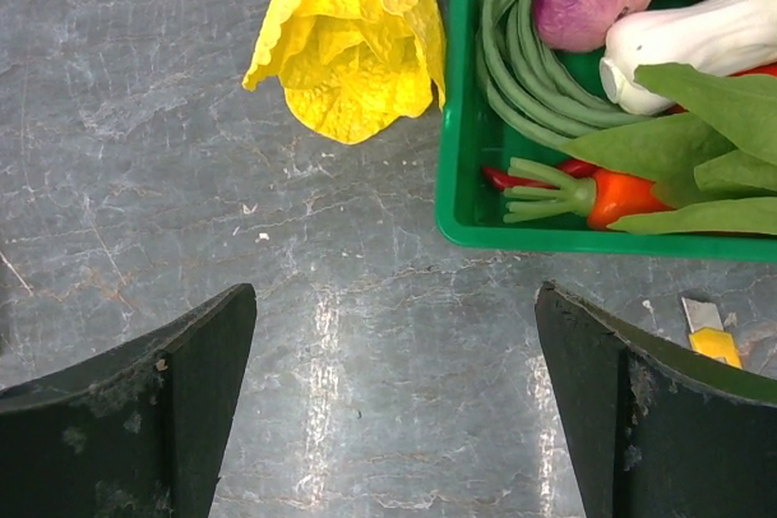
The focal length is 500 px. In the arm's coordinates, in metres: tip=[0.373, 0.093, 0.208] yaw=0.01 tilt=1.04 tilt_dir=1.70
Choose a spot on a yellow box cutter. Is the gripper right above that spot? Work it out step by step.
Yellow box cutter: pixel (711, 338)
Going straight down, the gripper lands at: (456, 304)
Gap right in the picture ~ 0.154 m
Gap up in the picture ~ -0.024 m
Picture right, in the arm's axes = (cos(yaw), sin(yaw)) = (cos(0.01), sin(0.01)) = (1.000, 0.010)
Picture up, in the arm's axes = (-sin(yaw), cos(yaw)) = (-0.010, 1.000)
Move = gap right * picture right + gap up * picture up = 0.154 * (1.000, 0.010) + (-0.024) * (-0.010, 1.000) = (0.154, -0.022) m
New position = tip + move = (0.373, 0.093) + (0.154, -0.022) = (0.527, 0.071) m
Length of the move = sqrt(0.154**2 + (-0.022)**2) = 0.156 m
Lined up (within 0.02 m)? 0.156 >= 0.02, so no
